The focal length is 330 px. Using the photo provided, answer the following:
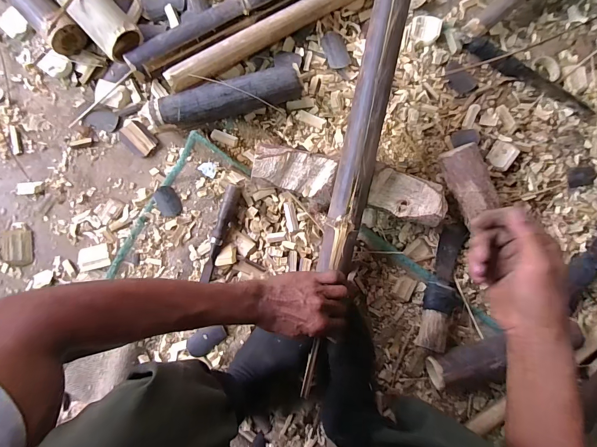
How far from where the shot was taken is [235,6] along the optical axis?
0.55 meters

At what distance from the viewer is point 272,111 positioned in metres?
0.61

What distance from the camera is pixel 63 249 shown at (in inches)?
23.30

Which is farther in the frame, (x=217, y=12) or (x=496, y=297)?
(x=217, y=12)

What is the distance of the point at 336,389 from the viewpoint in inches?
20.23

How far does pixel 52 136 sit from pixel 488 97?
794 millimetres

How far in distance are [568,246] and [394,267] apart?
0.32 metres

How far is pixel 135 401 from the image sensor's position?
0.19 metres

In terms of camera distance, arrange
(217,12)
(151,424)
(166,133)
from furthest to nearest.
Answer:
(166,133), (217,12), (151,424)

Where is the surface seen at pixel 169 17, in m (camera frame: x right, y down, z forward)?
(-0.230, -0.368, 0.595)

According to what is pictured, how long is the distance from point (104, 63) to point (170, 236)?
33.1 cm

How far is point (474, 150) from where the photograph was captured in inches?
21.73

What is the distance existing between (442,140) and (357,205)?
0.23 m

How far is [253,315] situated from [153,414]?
244 mm

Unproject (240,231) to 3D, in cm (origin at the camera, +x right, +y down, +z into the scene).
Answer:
(-10.3, 1.5, 59.5)

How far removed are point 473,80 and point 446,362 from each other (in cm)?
50.2

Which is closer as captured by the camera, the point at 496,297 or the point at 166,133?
the point at 496,297

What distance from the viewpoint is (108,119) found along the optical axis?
59.8 cm

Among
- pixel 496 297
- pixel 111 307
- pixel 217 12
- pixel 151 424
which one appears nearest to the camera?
pixel 151 424

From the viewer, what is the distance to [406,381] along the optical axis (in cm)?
58.8

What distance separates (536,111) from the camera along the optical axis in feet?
2.01

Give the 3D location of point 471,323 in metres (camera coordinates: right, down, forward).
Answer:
(0.310, 0.180, 0.599)

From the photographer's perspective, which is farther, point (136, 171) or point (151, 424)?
point (136, 171)
